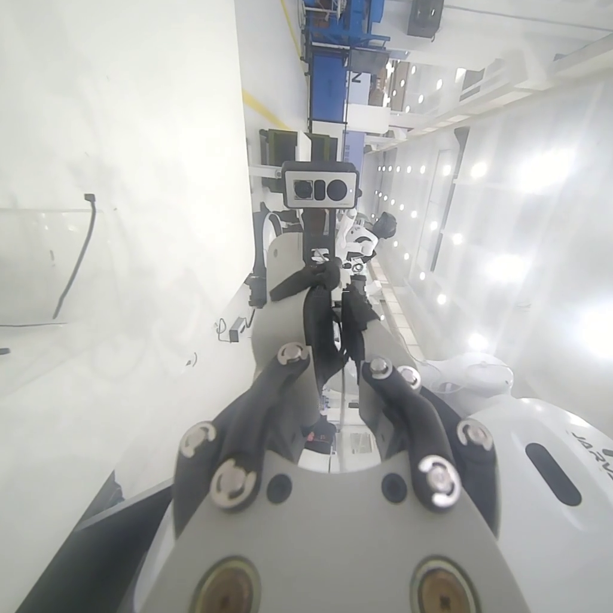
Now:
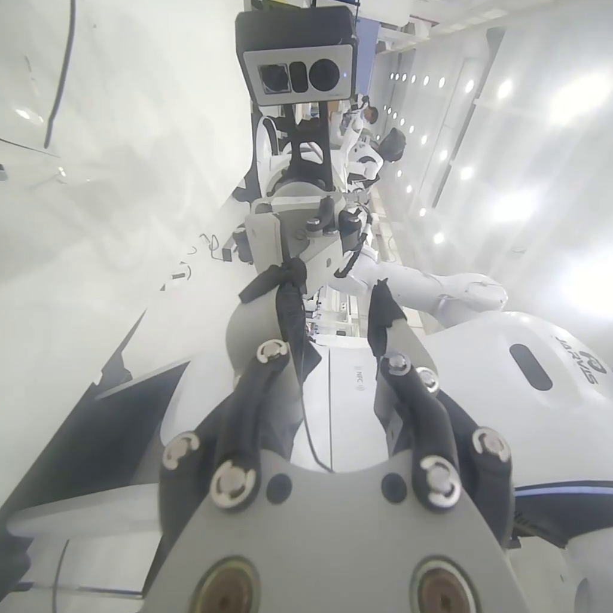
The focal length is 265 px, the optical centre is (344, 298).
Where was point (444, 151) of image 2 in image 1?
[433, 222]
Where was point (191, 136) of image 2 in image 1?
[196, 261]
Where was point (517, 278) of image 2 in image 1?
[529, 334]
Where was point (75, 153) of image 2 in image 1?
[83, 312]
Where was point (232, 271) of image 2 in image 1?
[237, 350]
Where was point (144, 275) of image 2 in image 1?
[137, 403]
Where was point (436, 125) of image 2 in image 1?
[423, 202]
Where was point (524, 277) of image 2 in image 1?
[536, 332]
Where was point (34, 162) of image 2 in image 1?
[40, 336]
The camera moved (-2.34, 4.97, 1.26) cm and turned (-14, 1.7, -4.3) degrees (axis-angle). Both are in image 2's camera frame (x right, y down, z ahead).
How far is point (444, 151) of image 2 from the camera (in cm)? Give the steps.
Match in image 1: (433, 222)
Lens distortion: small
With the camera's turn undone = (433, 222) rotated by (14, -1.7, 4.3) degrees = (442, 154)
Parallax in y = 154 - 151 = 3 px, too small to triangulate
Depth ≈ 585.2 cm
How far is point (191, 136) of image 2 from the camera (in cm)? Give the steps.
Match in image 1: (196, 261)
Lens distortion: small
With the camera's turn undone = (196, 261) rotated by (14, -1.7, 4.3) degrees = (180, 177)
Parallax in y = 177 - 136 = 41 px
Pixels from centre = 177 - 298 = -121 px
Depth = (focal length × move down - pixels from centre × move ahead) / parallax = (265 × 4.97 - (-121) × 1.26) / 41 = (1317.05 - (-152.46)) / 41 = 1469.51 / 41 = 35.8 cm
